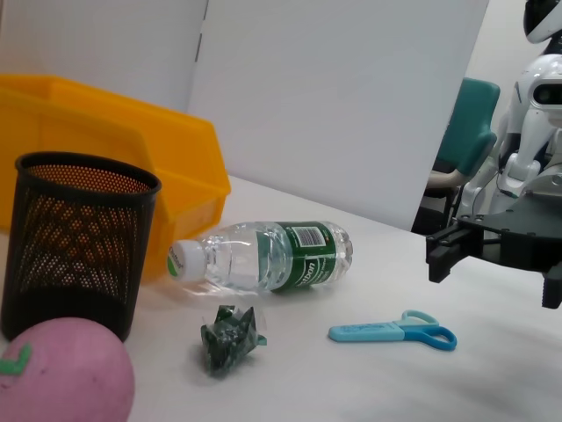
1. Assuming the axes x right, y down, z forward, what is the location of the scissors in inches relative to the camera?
4.8, 3.8, 18.1
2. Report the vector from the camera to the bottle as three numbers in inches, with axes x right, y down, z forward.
0.0, 1.4, 17.3
